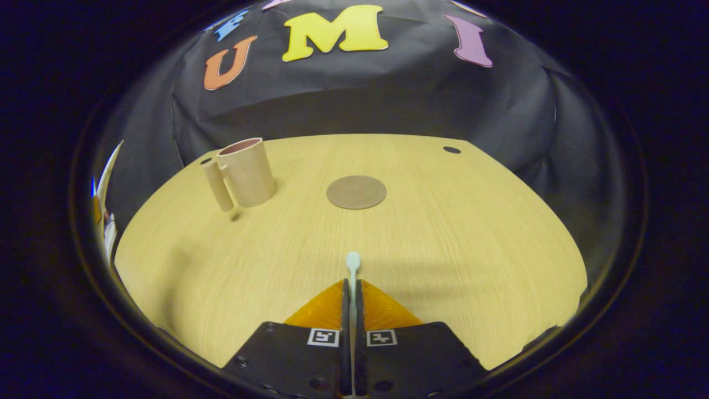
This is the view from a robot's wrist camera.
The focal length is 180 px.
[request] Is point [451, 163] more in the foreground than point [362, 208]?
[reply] No
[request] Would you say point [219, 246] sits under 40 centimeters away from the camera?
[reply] Yes
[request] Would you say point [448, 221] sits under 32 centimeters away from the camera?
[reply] Yes
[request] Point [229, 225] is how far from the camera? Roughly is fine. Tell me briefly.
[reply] That's 22 centimeters.
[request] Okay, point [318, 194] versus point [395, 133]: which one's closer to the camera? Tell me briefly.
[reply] That's point [318, 194].
